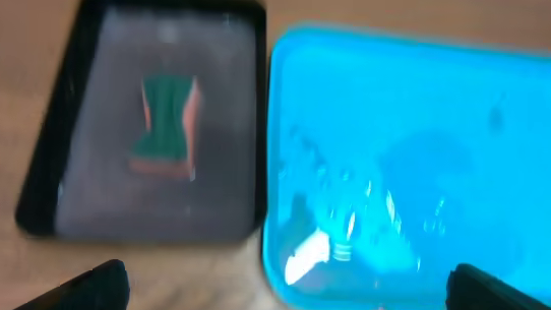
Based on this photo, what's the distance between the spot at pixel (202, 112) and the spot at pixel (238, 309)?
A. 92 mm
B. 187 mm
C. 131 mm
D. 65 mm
B.
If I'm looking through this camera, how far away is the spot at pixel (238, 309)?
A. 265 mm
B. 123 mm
A.
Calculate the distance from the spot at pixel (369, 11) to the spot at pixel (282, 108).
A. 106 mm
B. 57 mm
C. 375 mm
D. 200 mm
D.
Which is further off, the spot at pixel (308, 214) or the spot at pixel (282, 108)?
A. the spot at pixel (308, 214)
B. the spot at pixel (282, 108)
B.
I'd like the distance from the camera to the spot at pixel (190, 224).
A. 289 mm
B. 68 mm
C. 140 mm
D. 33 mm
A.
